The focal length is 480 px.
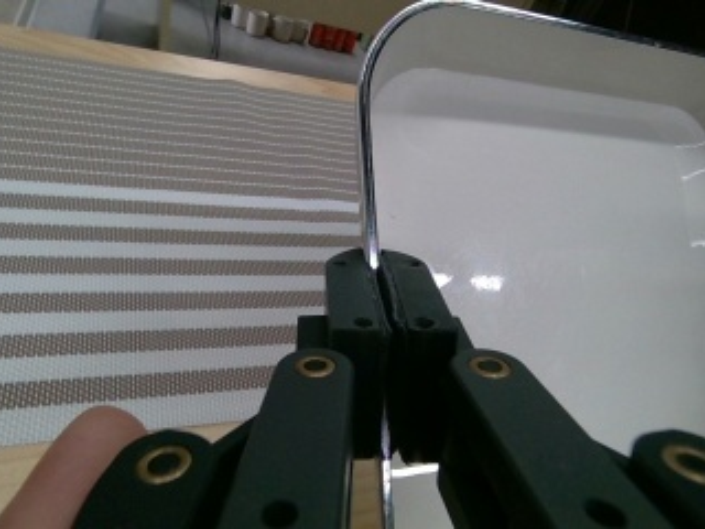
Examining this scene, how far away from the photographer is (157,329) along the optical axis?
8.54 inches

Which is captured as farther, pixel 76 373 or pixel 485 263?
pixel 76 373

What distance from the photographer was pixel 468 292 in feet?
0.51

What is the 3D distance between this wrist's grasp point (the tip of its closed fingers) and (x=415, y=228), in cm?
5.0

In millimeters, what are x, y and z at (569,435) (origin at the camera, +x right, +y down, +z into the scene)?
(26, 20, 58)

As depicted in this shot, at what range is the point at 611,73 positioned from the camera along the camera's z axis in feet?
0.61

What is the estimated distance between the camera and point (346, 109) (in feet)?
1.44

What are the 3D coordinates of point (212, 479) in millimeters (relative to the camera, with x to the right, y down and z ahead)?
(-16, 25, 55)

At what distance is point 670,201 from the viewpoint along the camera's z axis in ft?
0.63

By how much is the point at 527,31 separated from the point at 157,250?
0.647ft

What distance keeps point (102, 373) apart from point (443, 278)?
0.15m

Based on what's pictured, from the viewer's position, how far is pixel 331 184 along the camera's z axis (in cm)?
34.7

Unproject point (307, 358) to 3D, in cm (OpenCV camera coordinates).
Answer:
(-0.7, 1.4, 7.2)

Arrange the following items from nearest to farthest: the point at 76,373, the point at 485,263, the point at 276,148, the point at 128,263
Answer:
the point at 485,263 < the point at 76,373 < the point at 128,263 < the point at 276,148

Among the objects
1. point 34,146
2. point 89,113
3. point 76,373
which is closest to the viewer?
point 76,373

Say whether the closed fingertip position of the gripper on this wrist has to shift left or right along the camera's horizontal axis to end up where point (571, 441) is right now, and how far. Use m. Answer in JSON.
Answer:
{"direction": "right", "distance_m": 0.021}

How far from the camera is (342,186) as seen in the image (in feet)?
1.14

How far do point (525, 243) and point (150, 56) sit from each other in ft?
1.16

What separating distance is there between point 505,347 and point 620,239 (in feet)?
0.23

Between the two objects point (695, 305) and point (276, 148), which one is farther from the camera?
point (276, 148)

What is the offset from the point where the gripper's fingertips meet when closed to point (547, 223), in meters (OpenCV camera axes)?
(0.065, -0.021, 0.063)

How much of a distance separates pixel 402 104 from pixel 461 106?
0.02 metres

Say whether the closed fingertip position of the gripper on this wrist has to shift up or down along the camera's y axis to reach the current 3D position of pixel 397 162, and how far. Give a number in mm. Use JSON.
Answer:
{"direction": "up", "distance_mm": 41}

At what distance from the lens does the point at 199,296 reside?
23.8cm

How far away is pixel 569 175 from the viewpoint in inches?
7.26

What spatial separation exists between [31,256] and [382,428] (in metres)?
0.21

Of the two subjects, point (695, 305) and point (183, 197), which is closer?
point (695, 305)
